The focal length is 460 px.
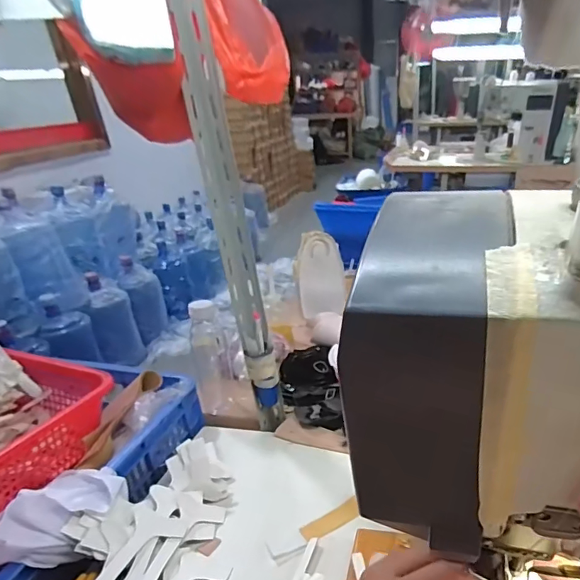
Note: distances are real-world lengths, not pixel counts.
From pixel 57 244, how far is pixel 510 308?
2.352m

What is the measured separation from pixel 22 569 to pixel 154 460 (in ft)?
0.748

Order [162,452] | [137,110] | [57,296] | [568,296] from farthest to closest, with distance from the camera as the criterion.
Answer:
[57,296] → [162,452] → [137,110] → [568,296]

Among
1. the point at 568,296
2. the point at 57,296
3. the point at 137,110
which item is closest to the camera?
the point at 568,296

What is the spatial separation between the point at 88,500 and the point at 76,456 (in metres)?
0.173

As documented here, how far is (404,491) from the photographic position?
18.8 cm

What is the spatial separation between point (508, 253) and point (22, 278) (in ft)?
7.064

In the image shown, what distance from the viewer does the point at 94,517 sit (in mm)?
539

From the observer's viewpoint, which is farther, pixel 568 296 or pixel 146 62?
pixel 146 62

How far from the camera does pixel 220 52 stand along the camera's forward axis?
58.1cm

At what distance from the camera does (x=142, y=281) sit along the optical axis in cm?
249.2

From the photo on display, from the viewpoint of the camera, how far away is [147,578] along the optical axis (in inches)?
19.26

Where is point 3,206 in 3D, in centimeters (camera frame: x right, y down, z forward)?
(-104.3, -26.7, 205.4)

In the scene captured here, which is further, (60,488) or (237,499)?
(237,499)

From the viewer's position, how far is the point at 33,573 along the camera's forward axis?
510 mm

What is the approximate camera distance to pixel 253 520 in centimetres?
57.1

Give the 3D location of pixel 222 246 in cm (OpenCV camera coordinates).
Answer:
(-8.3, -4.9, 67.2)

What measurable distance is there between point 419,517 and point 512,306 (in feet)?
0.379

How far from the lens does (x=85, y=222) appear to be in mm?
2336

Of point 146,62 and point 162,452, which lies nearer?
point 146,62

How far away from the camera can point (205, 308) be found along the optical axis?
78.8cm

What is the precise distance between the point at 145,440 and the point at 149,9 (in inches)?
19.89

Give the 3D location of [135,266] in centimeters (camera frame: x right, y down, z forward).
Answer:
(-74.2, -7.1, 255.3)
